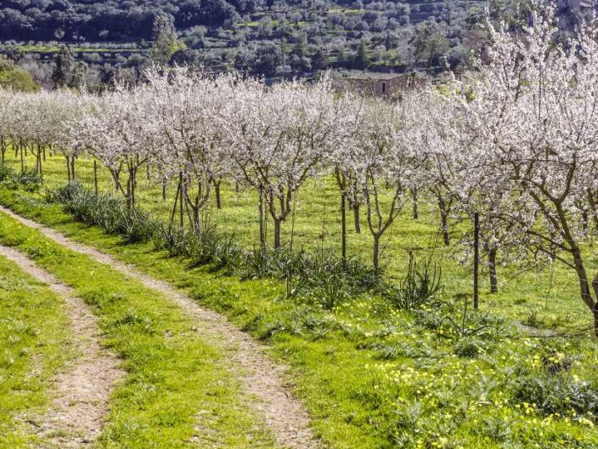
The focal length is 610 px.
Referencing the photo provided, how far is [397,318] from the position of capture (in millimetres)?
13921

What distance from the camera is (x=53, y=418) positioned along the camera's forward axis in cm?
933

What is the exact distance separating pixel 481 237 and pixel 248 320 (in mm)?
9181

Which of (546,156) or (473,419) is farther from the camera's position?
(546,156)

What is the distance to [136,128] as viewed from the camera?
31.9 m

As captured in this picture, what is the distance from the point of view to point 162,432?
29.0 feet

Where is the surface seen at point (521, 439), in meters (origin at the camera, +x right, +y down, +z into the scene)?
(3.06, 2.95, 8.32)

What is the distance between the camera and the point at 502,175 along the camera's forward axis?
49.7 ft

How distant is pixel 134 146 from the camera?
30890 millimetres

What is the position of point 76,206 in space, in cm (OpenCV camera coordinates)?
(-969, -79, 2682)

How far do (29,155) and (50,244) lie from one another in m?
54.5

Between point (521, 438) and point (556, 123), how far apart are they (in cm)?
897

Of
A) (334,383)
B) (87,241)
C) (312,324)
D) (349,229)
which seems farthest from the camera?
(349,229)

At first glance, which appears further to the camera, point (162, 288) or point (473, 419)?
point (162, 288)

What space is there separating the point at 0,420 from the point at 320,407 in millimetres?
4805

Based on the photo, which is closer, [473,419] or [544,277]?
[473,419]

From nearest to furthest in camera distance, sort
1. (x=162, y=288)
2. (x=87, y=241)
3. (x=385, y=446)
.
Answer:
(x=385, y=446) → (x=162, y=288) → (x=87, y=241)

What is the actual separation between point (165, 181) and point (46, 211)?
10.9 meters

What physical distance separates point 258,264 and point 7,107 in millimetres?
56687

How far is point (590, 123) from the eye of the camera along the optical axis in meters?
14.5

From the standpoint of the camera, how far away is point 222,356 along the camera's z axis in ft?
39.7

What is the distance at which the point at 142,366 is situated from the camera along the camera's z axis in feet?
37.2

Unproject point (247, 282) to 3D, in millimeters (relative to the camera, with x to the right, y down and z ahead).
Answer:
(-1410, 1601, 16826)
